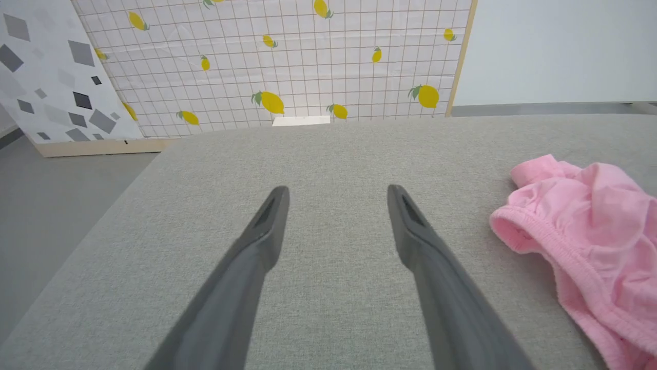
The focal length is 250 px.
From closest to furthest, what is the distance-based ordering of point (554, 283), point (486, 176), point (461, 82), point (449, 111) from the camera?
point (554, 283), point (486, 176), point (449, 111), point (461, 82)

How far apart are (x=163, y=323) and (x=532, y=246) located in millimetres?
322

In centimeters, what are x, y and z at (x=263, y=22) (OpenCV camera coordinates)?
(-20.4, -48.1, 78.2)

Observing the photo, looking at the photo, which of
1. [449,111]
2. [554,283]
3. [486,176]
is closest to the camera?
[554,283]

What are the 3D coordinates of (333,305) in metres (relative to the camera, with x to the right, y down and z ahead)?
(0.004, 0.109, 0.208)

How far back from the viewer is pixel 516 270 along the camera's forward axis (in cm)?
21.9

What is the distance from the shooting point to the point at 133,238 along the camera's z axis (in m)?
0.28

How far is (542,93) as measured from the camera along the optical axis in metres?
1.13

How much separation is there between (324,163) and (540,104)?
1339 mm

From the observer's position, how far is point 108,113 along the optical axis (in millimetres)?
968

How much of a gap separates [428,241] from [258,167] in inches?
12.18

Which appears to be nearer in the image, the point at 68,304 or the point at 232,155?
the point at 68,304

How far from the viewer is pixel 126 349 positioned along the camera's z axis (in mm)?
192

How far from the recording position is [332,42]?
82.3 centimetres

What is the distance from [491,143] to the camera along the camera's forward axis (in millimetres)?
380

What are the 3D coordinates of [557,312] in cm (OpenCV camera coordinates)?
(18.7, 11.2, 19.3)

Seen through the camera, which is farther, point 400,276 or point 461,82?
point 461,82

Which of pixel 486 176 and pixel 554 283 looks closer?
pixel 554 283

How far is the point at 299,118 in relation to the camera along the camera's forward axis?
0.97 m

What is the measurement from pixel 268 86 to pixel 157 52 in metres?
0.38

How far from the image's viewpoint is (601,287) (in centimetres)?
17.4

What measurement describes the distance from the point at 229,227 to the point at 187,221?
0.187 feet

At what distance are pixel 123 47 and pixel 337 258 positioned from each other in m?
1.04
